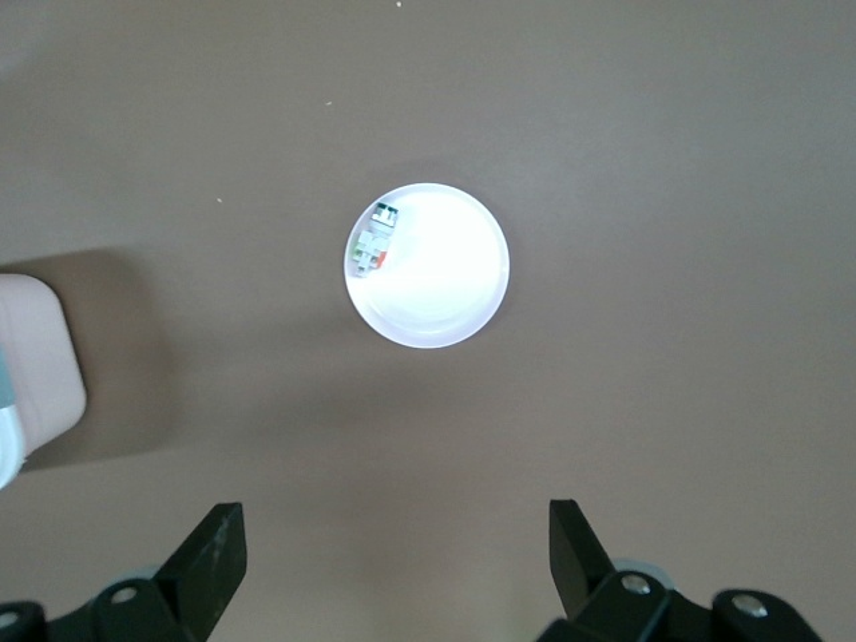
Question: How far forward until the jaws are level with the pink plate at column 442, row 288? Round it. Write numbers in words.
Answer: Forty-four centimetres

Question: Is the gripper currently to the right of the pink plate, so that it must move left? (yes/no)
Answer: No

